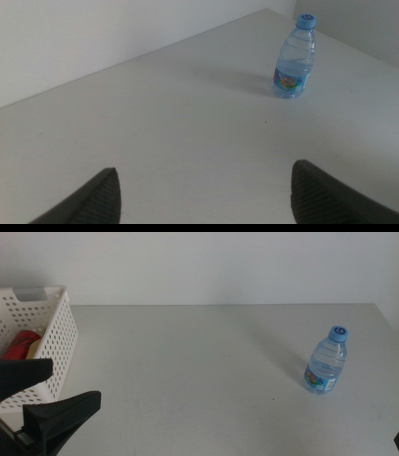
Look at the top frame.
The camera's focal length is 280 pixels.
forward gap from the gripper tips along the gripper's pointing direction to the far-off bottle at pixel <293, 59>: 16.2 in.
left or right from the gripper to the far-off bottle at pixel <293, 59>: Right.
